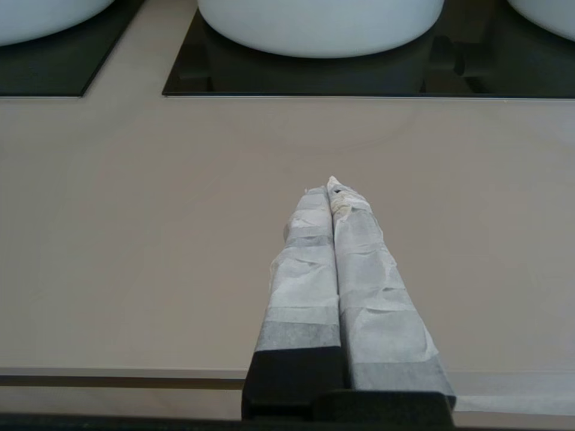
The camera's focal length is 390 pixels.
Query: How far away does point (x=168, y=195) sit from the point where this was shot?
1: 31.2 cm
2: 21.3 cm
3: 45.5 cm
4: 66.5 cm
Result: 1
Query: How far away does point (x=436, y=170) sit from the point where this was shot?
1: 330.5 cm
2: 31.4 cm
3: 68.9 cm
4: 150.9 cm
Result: 2
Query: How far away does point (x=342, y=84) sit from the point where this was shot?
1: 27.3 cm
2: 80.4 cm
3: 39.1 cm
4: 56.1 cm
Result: 3
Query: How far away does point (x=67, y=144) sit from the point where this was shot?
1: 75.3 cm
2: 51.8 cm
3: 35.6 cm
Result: 3
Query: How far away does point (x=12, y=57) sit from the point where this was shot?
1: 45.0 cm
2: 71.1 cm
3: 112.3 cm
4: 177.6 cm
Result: 1
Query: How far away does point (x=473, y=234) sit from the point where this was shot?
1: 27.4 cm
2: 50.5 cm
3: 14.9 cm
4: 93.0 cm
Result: 1
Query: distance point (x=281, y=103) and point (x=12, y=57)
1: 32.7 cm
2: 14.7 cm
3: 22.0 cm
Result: 1
